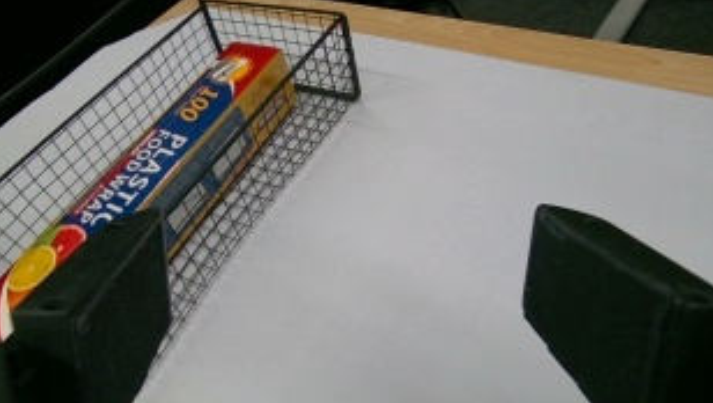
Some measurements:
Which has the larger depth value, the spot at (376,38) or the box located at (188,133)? spot at (376,38)
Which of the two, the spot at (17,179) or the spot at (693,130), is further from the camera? spot at (17,179)
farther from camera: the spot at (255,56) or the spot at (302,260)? spot at (255,56)
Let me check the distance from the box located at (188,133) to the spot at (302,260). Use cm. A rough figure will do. 12
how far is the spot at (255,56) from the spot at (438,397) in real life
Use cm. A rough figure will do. 27
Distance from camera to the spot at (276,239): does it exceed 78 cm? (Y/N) N
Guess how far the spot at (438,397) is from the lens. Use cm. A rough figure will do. 26
